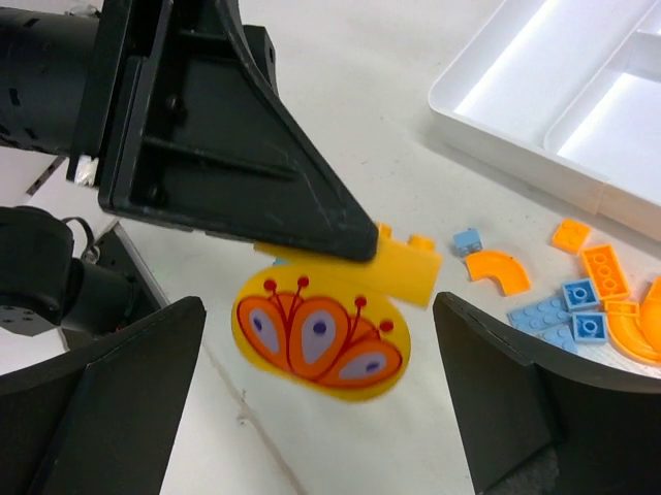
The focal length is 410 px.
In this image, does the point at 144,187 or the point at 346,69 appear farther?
the point at 346,69

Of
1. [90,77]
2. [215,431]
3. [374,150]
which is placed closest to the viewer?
[90,77]

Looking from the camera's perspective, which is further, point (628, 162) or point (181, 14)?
point (628, 162)

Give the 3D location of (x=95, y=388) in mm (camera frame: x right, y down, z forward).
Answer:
(-48, 28, 83)

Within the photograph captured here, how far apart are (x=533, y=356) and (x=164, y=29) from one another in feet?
0.450

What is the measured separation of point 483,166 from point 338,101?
0.161 meters

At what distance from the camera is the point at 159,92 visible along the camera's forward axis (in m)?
0.126

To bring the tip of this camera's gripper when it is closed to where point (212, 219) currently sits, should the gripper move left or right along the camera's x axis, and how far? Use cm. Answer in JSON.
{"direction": "left", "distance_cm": 3.3}

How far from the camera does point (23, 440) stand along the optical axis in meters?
0.064

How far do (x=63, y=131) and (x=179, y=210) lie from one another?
6.3 centimetres

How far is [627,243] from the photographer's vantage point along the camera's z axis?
0.240 meters

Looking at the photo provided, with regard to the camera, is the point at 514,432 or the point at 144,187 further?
the point at 144,187

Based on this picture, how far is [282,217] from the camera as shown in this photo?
135 millimetres

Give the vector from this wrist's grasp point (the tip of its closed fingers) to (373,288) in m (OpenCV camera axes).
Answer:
(0.019, -0.007, -0.012)

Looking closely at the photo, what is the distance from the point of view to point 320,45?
431 millimetres

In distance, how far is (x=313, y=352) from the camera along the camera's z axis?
0.138 meters

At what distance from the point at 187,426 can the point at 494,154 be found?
0.310 metres

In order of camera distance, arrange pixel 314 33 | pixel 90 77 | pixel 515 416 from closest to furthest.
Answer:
pixel 515 416, pixel 90 77, pixel 314 33

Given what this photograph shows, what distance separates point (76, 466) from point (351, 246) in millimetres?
89

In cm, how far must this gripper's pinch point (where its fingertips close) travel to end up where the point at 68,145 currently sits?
11.3

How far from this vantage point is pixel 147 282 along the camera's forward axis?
402 mm

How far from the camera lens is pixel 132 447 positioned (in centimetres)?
9.7

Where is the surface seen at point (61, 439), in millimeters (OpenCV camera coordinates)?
(-49, 34, 72)

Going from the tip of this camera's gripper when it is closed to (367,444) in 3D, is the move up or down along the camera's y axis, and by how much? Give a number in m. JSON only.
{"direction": "down", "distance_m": 0.107}

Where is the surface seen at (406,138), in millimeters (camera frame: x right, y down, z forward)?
(61, -93, 339)

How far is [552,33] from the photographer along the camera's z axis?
312 millimetres

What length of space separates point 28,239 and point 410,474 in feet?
1.026
